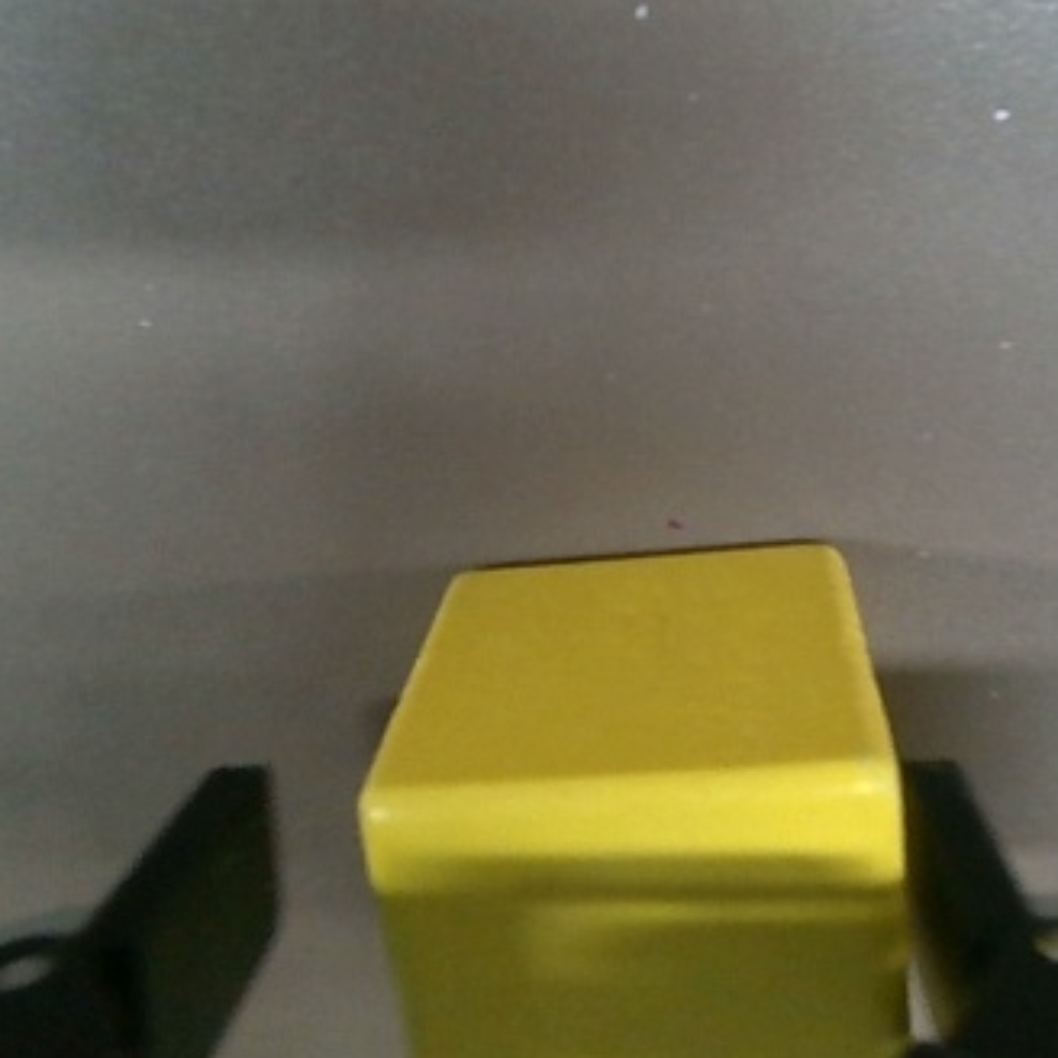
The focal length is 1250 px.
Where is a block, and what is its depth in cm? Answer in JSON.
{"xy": [637, 824], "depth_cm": 11.5}
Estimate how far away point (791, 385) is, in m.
0.15
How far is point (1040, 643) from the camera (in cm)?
15.6
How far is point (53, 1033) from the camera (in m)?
0.10
